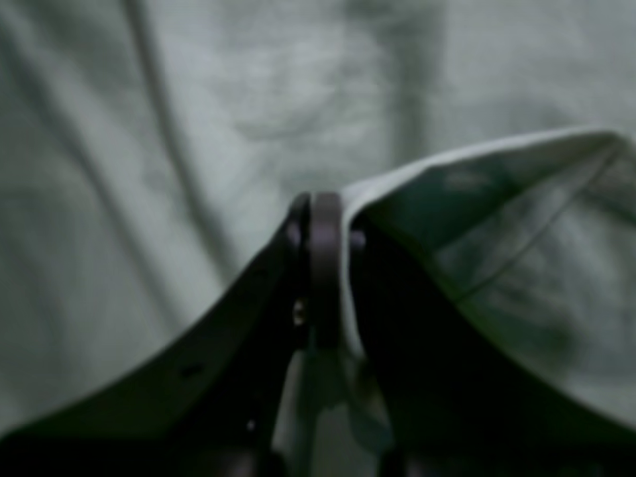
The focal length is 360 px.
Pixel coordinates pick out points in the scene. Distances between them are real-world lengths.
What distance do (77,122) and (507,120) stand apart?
0.201 m

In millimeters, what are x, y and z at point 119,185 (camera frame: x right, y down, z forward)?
(-95, -25, 180)

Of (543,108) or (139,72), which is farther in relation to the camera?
(139,72)

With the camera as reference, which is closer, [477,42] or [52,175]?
[477,42]

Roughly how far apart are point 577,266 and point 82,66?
9.51 inches

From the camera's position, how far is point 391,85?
0.146 meters

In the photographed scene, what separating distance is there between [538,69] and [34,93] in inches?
9.64

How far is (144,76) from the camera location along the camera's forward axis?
0.586ft

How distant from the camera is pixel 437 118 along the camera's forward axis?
5.42 inches

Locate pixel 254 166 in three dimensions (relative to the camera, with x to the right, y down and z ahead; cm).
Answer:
(-2.7, -3.1, 15.8)

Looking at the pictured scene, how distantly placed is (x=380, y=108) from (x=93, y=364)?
0.582 feet

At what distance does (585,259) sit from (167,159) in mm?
172

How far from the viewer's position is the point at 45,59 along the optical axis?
0.201 m

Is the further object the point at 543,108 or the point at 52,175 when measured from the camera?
the point at 52,175

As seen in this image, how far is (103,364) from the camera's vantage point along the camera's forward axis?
17.7cm

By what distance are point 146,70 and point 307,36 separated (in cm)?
8.1

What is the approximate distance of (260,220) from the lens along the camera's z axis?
0.512ft

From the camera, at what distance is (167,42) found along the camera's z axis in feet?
0.573

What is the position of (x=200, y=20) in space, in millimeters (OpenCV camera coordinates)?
(-54, -102, 171)

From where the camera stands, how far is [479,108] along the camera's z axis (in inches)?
5.18

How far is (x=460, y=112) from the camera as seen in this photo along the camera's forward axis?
134mm
